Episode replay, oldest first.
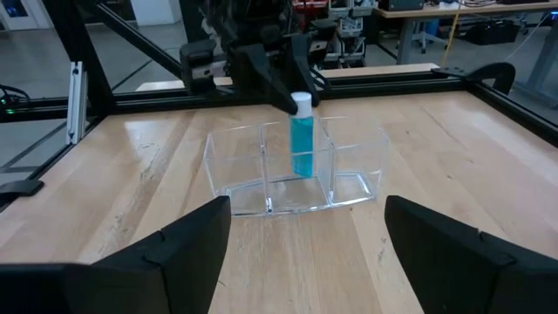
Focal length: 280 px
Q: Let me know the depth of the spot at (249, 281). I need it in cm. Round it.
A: 25 cm
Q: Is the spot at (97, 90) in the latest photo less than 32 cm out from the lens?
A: no
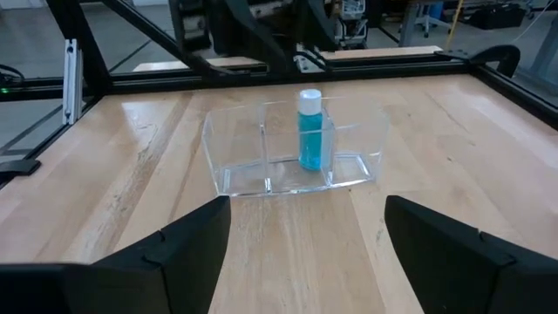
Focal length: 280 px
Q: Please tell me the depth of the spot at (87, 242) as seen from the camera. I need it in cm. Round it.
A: 27 cm
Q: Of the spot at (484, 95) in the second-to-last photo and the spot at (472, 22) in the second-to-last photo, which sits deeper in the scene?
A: the spot at (472, 22) in the second-to-last photo
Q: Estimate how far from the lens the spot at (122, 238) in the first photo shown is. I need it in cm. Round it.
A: 30 cm
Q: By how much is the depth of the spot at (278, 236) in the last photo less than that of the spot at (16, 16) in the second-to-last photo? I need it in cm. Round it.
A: 450 cm
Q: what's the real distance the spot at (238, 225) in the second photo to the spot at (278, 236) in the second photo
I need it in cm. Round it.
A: 4 cm
